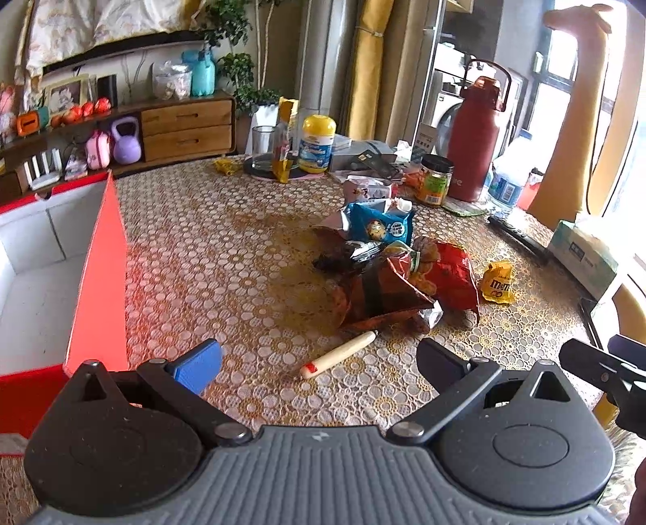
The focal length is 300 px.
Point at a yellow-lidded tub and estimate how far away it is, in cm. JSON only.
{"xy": [317, 139], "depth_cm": 50.5}
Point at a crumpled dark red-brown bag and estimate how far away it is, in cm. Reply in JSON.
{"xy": [380, 291], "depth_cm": 25.8}
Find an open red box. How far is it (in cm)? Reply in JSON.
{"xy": [99, 291], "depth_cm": 18.0}
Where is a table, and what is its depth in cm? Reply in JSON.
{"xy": [209, 242], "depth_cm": 36.5}
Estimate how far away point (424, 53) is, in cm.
118.0
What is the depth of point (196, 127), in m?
1.355
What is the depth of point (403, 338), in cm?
27.9
